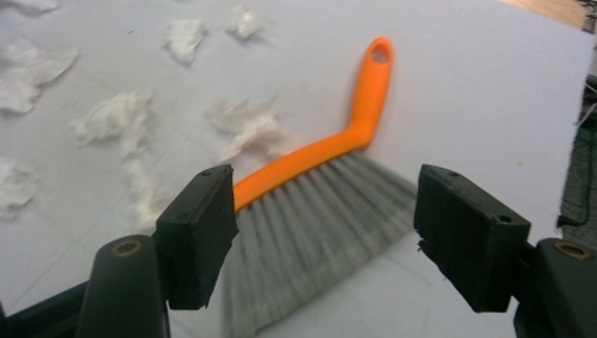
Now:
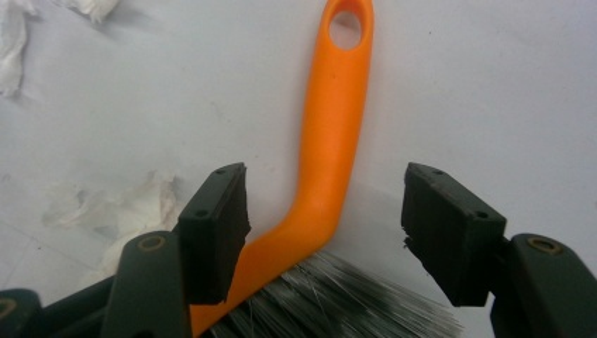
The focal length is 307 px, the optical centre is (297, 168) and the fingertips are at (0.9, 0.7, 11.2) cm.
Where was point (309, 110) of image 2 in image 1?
[358, 88]
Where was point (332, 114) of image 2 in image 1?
[371, 90]
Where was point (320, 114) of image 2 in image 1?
[364, 89]
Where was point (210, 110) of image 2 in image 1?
[299, 86]
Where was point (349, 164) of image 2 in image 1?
[379, 115]
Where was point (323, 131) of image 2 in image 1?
[365, 97]
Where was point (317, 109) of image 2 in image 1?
[363, 87]
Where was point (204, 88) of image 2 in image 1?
[296, 76]
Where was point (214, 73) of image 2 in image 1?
[303, 71]
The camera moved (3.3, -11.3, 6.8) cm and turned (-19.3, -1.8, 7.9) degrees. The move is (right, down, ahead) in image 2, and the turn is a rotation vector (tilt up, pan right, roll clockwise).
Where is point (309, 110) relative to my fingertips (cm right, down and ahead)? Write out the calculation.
In image 1: (358, 88)
Lens distortion: small
Without the rotation = (358, 88) rotated by (19.3, 1.8, -7.9) degrees = (358, -50)
Shift in y = -50 - 110 = -160 px
Pixels from centre = -50 - 168 = -218 px
Depth = (focal length · move down - pixels from centre · move ahead) / shift = (307 · (-11.3) - (-218) · 6.8) / (-160) = (-3469.1 - (-1482.4)) / (-160) = -1986.7 / (-160) = 12.4 cm
Right of the camera = (x - centre x) · depth / focal length = (309 - 297) · 12.4 / 307 = 0.5 cm
Down from the camera = (y - centre y) · depth / focal length = (110 - 168) · 12.4 / 307 = -2.3 cm
Offset = (right, down, depth) - fingertips = (0.5, -2.3, 12.4) - (0.9, 0.7, 11.2) = (-0.4, -3.0, 1.2) cm
Would the fingertips close on that exact spot? no
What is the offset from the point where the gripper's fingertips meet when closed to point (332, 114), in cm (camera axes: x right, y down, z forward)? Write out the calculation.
In image 1: (371, 90)
Lens distortion: small
Without the rotation = (371, 90) rotated by (19.3, 1.8, -7.9) degrees = (373, -49)
Shift in y = -49 - 114 = -163 px
Pixels from centre = -49 - 168 = -217 px
Depth = (focal length · move down - pixels from centre · move ahead) / shift = (307 · (-11.3) - (-217) · 6.8) / (-163) = (-3469.1 - (-1475.6)) / (-163) = -1993.5 / (-163) = 12.2 cm
Right of the camera = (x - centre x) · depth / focal length = (332 - 297) · 12.2 / 307 = 1.4 cm
Down from the camera = (y - centre y) · depth / focal length = (114 - 168) · 12.2 / 307 = -2.1 cm
Offset = (right, down, depth) - fingertips = (1.4, -2.1, 12.2) - (0.9, 0.7, 11.2) = (0.5, -2.8, 1.0) cm
Would the fingertips close on that exact spot? no
